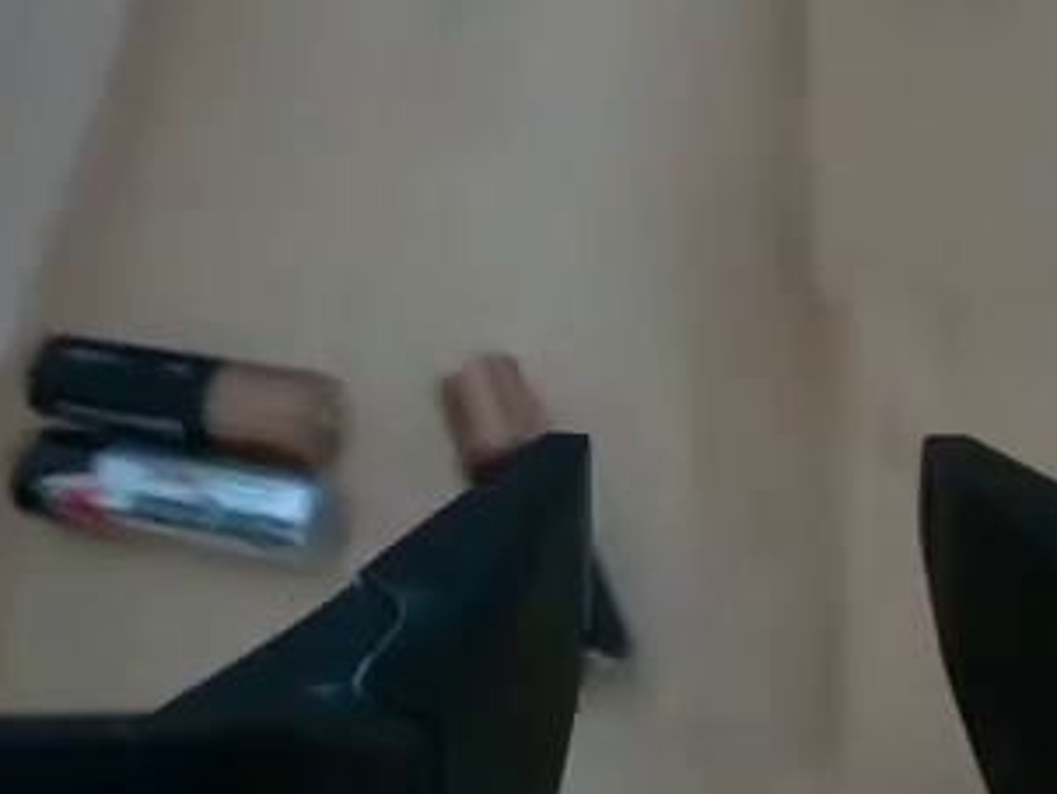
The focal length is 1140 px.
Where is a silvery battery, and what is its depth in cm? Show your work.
Position in the image: (96, 484)
Edges: (17, 466), (329, 529)
Size in the image = √((329 - 17)² + (529 - 466)²) = 318 px
Real size ≈ 4.9 cm
Depth = focal length × real size / size in the image = 1140 × 4.9 / 318 = 17.6 cm
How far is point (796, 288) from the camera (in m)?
0.188
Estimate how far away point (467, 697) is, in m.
0.065
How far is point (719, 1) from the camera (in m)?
0.222
